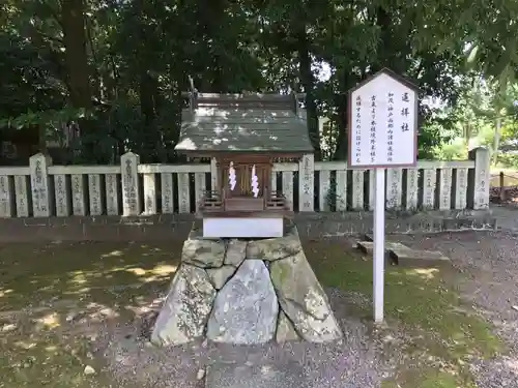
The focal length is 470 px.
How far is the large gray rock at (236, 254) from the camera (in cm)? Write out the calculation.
Edges: (238, 239), (233, 266)
Physical size ≈ 22.4 cm
Size in the image = √((238 − 233)² + (266 − 239)²) = 27 px
Distance from the camera = focal length × physical size / size in the image = 470 × 22.4 / 27 = 389.9 cm
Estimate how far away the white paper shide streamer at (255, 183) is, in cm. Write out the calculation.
Edges: (253, 165), (256, 197)
Physical size ≈ 27.6 cm
Size in the image = √((256 − 253)² + (197 − 165)²) = 32 px
Distance from the camera = focal length × physical size / size in the image = 470 × 27.6 / 32 = 405.4 cm
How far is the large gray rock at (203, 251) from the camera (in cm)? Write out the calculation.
Edges: (181, 252), (224, 253)
Physical size ≈ 35.3 cm
Size in the image = √((224 − 181)² + (253 − 252)²) = 43 px
Distance from the camera = focal length × physical size / size in the image = 470 × 35.3 / 43 = 385.8 cm
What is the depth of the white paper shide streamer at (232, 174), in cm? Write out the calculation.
Edges: (231, 161), (232, 190)
Physical size ≈ 24.4 cm
Size in the image = √((232 − 231)² + (190 − 161)²) = 29 px
Distance from the camera = focal length × physical size / size in the image = 470 × 24.4 / 29 = 395.4 cm
